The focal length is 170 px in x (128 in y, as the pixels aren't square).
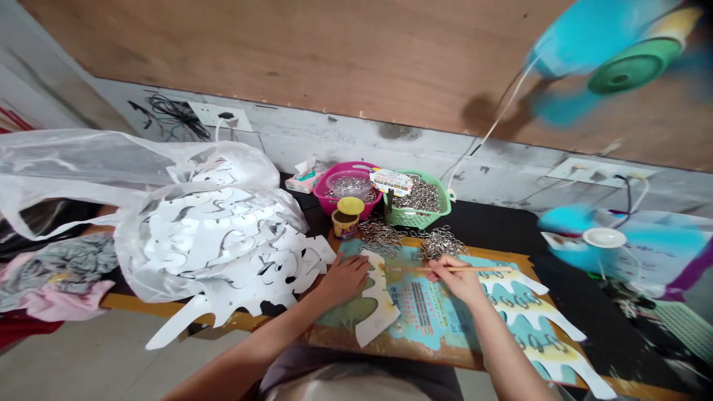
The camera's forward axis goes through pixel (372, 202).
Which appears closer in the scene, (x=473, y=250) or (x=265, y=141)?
(x=473, y=250)

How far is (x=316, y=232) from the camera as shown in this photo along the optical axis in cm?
59.9

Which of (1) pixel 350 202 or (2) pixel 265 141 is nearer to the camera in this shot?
(1) pixel 350 202

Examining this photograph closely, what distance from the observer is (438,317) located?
36.5cm

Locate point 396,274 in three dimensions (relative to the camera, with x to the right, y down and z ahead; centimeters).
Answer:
(5.8, 23.2, 42.4)

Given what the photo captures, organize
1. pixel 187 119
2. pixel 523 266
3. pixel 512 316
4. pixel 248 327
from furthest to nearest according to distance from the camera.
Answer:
pixel 187 119 → pixel 523 266 → pixel 512 316 → pixel 248 327

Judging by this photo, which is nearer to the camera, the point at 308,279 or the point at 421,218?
the point at 308,279

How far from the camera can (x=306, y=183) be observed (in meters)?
0.608

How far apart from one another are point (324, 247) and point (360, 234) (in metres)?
0.114

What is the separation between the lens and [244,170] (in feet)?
1.553

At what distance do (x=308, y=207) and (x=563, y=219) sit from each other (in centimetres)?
93.8

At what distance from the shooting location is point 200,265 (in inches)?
11.97

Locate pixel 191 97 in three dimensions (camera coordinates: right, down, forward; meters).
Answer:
(-0.529, -0.407, 0.509)

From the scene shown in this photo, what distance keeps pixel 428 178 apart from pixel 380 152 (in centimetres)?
21.8

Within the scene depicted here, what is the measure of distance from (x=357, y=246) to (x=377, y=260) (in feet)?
0.237

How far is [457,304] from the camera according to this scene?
39.1cm

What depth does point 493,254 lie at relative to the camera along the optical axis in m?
0.519

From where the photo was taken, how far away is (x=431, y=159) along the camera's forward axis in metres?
0.586

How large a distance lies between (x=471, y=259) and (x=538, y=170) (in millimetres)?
447

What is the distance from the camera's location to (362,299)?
0.372 m

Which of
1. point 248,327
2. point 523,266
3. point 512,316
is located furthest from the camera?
point 523,266

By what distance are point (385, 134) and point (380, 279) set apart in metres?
0.531

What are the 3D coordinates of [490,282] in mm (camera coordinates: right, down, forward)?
(301, 269, 446)
